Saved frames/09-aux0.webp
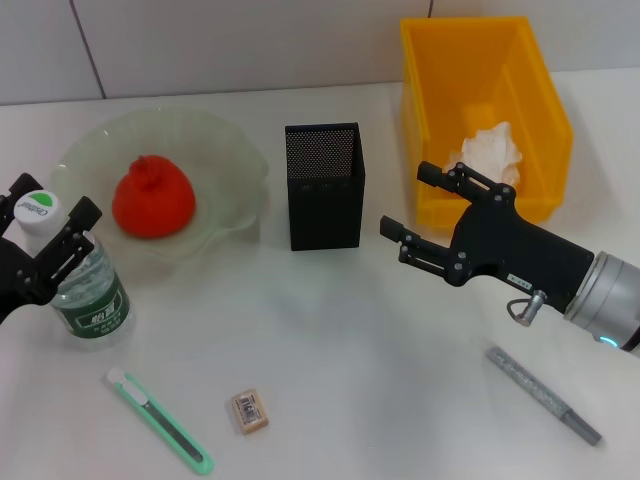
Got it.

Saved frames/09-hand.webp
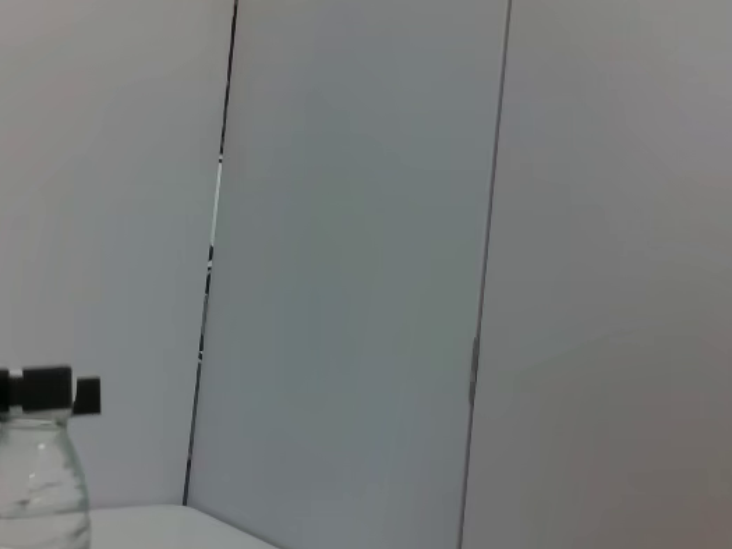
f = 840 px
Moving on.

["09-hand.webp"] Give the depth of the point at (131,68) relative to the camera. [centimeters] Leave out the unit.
87.3

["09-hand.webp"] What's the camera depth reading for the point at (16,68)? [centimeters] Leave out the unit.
80.3

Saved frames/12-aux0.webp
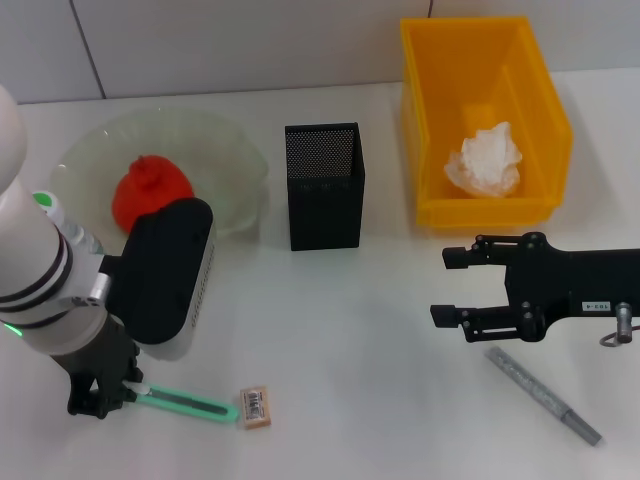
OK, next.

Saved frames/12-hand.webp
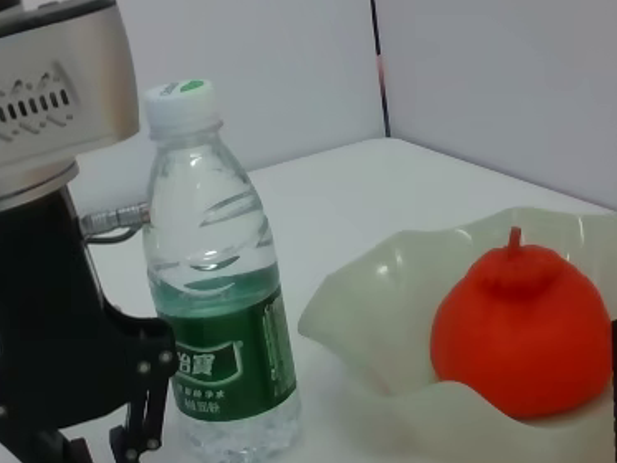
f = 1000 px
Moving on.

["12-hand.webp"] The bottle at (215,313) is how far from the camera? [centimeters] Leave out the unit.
43.8

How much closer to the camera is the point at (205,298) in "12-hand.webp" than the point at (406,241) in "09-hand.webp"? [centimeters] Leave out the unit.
25.1

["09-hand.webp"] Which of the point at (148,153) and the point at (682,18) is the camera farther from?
point at (148,153)

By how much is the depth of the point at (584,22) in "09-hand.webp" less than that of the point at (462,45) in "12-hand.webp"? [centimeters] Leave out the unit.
25.6

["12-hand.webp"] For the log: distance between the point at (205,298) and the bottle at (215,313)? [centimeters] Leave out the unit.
0.8

